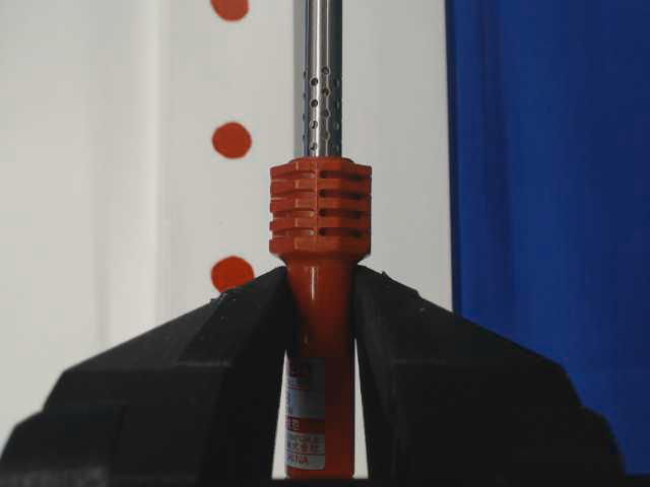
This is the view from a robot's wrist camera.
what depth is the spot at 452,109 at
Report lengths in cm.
32.2
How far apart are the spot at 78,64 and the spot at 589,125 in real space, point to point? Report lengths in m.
0.245
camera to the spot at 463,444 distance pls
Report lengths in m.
0.071
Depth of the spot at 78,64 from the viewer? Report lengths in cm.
29.0
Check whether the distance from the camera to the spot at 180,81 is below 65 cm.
Yes.
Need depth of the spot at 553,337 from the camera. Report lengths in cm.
33.0
